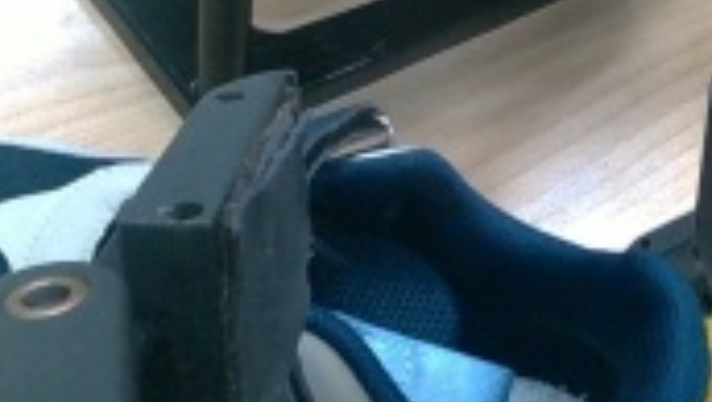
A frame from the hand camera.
what is distance of the spot at pixel (171, 43) to the camera About 32.2 centimetres.
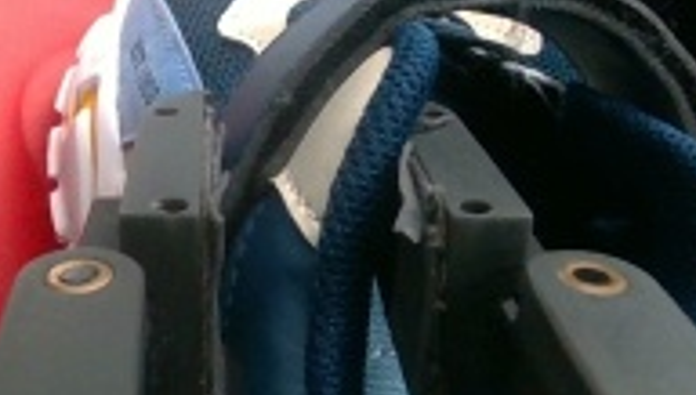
what is distance of the spot at pixel (277, 88) to the camera About 9.7 centimetres.
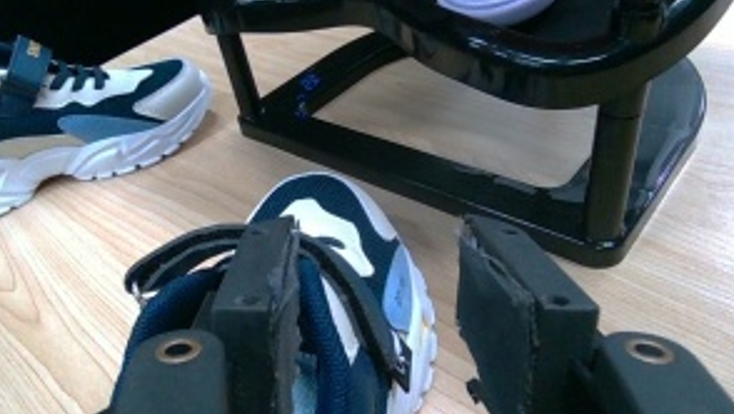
what is distance of the spot at pixel (31, 210) to the camera About 36.5 centimetres.
